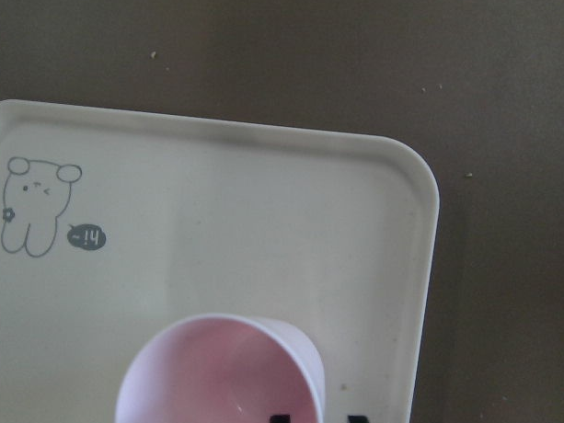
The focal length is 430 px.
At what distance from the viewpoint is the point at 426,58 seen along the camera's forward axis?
237 mm

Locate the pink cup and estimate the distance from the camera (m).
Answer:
[216,380], 0.223 m

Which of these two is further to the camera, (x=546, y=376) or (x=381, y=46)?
(x=381, y=46)

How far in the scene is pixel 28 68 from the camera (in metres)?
0.30

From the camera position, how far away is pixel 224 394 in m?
0.23

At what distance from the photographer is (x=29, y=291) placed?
27.1 cm

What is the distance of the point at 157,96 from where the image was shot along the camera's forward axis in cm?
27.3

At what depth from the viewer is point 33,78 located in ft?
0.98

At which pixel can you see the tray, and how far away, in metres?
(216, 218), 0.249 metres

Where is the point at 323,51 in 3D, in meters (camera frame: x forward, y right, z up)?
(0.252, 0.025, 0.095)

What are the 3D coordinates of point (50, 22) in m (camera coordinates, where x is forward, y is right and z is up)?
(0.302, -0.166, 0.136)

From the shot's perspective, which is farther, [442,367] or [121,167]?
[121,167]

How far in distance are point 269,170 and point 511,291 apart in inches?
5.55

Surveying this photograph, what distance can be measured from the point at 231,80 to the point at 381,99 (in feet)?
0.30

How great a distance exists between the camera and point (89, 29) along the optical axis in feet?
0.96

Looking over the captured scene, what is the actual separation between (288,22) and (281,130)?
0.07 m

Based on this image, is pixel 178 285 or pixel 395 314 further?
pixel 178 285

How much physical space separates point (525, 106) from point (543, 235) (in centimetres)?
6.8

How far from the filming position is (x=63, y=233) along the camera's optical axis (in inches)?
10.70
